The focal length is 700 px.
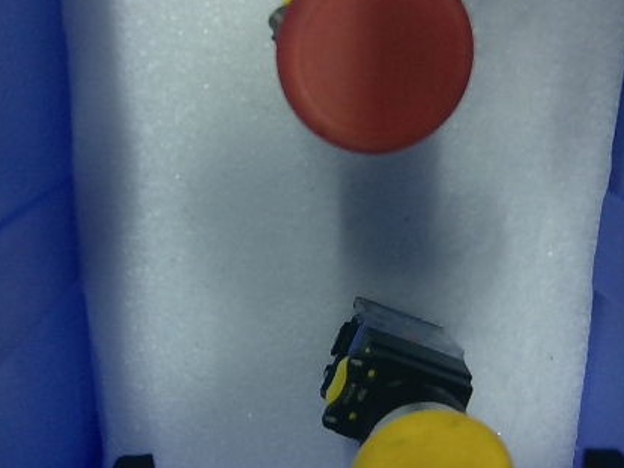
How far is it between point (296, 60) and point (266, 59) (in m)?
0.077

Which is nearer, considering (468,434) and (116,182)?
(468,434)

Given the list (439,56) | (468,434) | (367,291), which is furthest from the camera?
(367,291)

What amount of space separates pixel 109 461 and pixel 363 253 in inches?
4.41

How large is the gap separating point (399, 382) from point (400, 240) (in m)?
0.052

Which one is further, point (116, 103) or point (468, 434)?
point (116, 103)

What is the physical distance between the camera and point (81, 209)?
215 millimetres

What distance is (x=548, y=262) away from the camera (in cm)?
22.8

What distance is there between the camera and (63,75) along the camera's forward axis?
20.6 cm

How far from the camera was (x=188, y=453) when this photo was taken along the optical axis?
0.779 ft

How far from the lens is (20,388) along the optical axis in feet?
0.600

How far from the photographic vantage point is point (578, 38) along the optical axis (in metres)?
0.210

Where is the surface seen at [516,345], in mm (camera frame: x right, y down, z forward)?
(69, 37, 235)

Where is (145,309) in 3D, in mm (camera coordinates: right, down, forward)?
(-53, 24, 224)

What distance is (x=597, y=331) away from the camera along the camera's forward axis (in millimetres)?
231

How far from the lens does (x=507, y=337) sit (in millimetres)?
235

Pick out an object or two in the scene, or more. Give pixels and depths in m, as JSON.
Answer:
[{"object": "red button", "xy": [376, 50], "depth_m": 0.132}]
